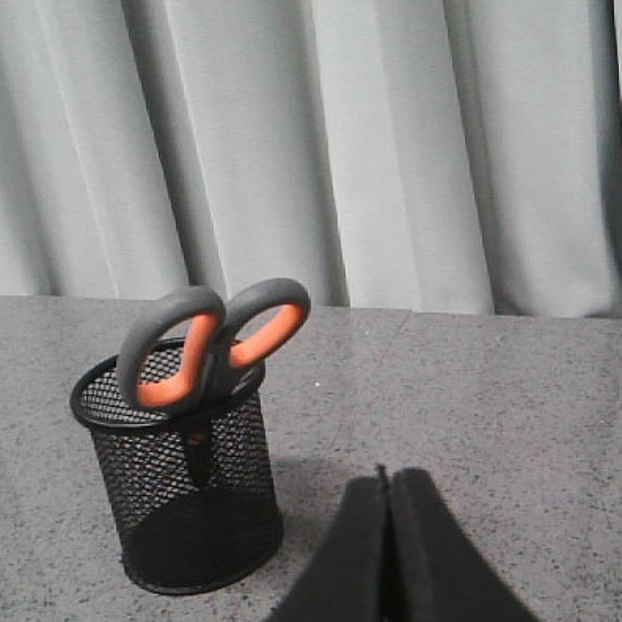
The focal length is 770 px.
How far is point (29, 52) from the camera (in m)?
0.70
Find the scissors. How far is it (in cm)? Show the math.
Position in the image: (219, 360)
Endpoints: (131, 406), (262, 281)
Apparent size = √((262 − 131)² + (406 − 281)²) = 181 px
True size ≈ 7.3 cm
Depth = focal length × true size ÷ apparent size = 770 × 7.3 ÷ 181 = 31.1 cm
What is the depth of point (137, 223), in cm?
70.5
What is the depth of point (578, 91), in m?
0.59
